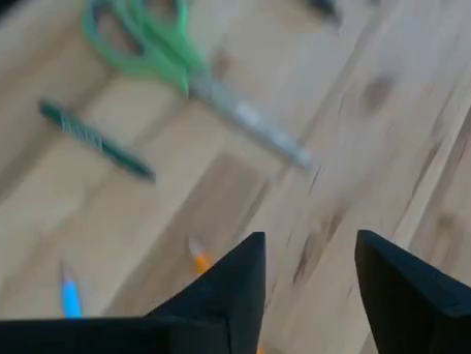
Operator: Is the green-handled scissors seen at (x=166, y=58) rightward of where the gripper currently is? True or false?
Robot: false
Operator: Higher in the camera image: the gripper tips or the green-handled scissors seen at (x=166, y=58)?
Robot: The green-handled scissors seen at (x=166, y=58) is higher in the camera image.
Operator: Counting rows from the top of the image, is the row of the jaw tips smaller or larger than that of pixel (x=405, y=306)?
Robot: The row number is smaller for the jaw tips.
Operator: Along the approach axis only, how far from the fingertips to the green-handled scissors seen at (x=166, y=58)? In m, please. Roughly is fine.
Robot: 0.15 m in the pointing direction.
